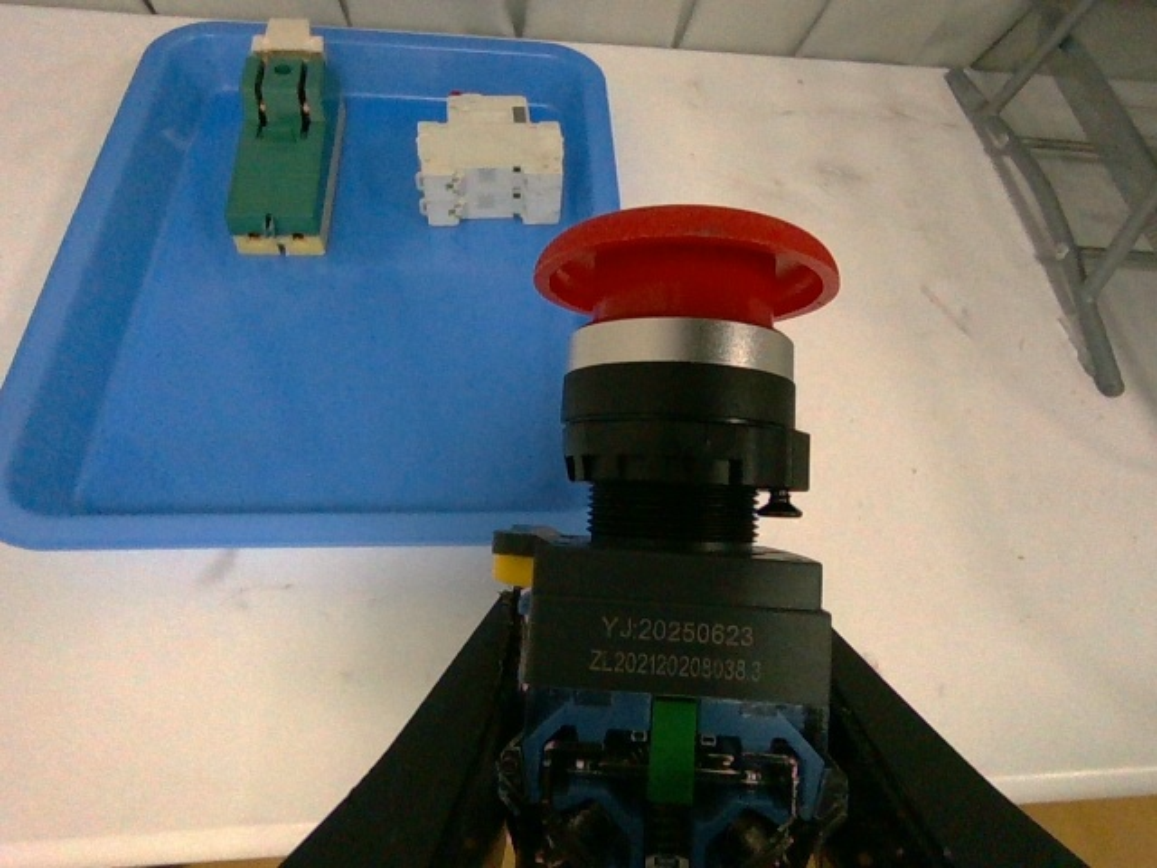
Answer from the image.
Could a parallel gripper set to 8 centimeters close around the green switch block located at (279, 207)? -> yep
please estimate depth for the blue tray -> It's roughly 32.9 centimeters from the lens.
